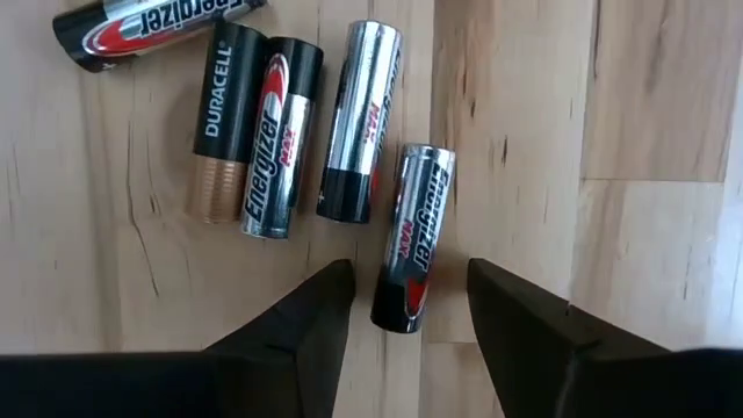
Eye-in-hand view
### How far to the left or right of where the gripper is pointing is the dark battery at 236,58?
That's 1.7 inches left.

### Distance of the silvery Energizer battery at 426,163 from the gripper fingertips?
Estimated at 1.4 inches.

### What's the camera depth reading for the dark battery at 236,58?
Somewhere near 3.3 inches.

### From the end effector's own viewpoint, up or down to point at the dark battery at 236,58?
Up, in the camera frame.

